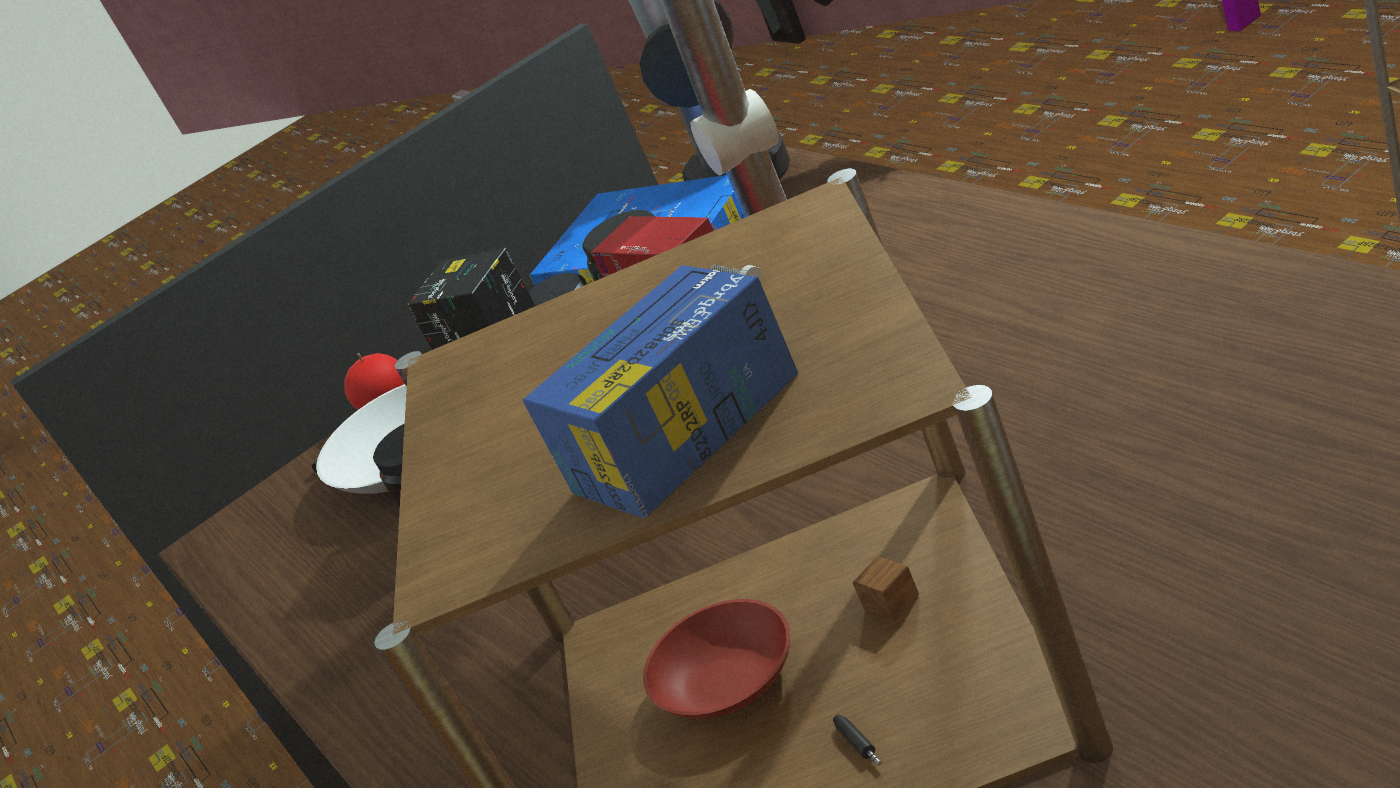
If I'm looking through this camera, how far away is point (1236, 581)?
Roughly 1011 millimeters from the viewpoint.

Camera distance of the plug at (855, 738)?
Its depth is about 1003 millimeters.

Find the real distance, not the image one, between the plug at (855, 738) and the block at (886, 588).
Around 122 millimeters, point to point.

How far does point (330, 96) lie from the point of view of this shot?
That's 5836 millimeters.

